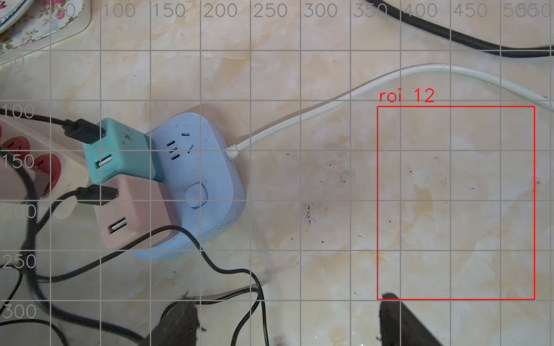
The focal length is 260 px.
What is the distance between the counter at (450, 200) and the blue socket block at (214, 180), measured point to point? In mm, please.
Roughly 182 mm in a straight line.
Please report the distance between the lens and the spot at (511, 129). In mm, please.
The camera is 195 mm from the spot at (511, 129).
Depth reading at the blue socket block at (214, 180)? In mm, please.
It's 210 mm away.
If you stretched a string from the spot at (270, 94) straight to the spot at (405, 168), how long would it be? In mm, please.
Straight line: 135 mm.
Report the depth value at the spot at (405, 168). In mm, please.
Its depth is about 208 mm.
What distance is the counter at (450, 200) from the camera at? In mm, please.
196 mm or so.
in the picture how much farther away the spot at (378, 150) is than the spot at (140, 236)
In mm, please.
Around 45 mm deeper.
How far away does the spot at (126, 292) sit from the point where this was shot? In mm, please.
239 mm from the camera.
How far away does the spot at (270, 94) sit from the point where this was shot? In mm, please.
250 mm.
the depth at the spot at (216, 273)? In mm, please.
225 mm, roughly.
